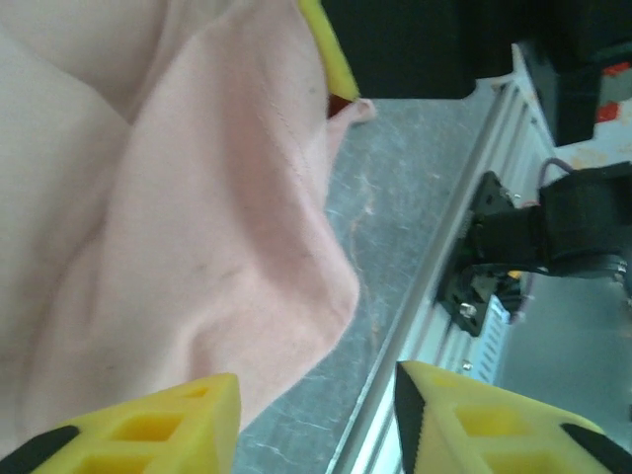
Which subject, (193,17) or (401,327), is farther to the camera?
(401,327)

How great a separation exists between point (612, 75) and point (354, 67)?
0.205 feet

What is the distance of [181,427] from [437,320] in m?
0.322

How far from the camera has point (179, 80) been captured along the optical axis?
0.129 meters

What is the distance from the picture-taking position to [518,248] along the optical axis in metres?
0.364

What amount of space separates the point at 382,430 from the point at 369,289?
103 millimetres

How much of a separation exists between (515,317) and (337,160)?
29.9 cm

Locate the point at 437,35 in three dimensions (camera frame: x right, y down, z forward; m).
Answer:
(0.033, -0.053, 0.101)

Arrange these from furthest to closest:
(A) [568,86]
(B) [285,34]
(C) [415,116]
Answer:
(C) [415,116] > (B) [285,34] > (A) [568,86]

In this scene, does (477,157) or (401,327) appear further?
(477,157)

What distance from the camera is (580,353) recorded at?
1.808 ft

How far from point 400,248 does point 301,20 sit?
254mm

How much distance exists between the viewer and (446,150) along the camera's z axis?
0.422 metres

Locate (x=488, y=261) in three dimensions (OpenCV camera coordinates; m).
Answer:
(0.177, 0.023, 0.388)

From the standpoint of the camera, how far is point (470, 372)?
37.0cm

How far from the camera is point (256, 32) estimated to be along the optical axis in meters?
0.125

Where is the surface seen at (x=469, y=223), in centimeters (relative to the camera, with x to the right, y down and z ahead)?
(16.7, -1.5, 40.8)

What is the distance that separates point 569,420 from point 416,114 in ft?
1.237

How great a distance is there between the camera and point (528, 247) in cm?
35.7

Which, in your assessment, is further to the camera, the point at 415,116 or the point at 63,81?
the point at 415,116

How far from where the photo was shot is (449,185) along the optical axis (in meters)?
0.413

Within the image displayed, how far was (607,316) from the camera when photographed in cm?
65.5

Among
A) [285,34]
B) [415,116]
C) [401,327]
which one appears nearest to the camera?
[285,34]
